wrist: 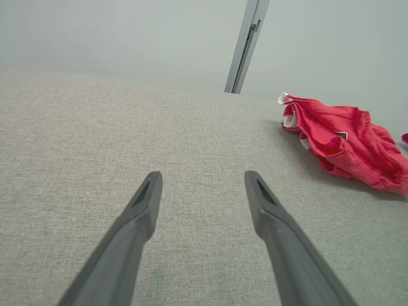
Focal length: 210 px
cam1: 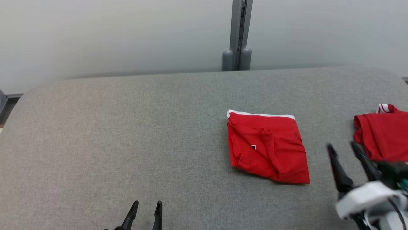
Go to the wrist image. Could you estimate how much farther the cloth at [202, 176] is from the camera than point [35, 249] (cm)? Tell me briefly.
About 7.9 centimetres further away.
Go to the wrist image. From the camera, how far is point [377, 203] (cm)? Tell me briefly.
24.3 centimetres from the camera.
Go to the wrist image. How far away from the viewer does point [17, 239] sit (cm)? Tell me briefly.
Depth: 14.4 centimetres.
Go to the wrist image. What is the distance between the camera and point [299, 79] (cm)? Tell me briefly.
I'd estimate 80.1 centimetres.
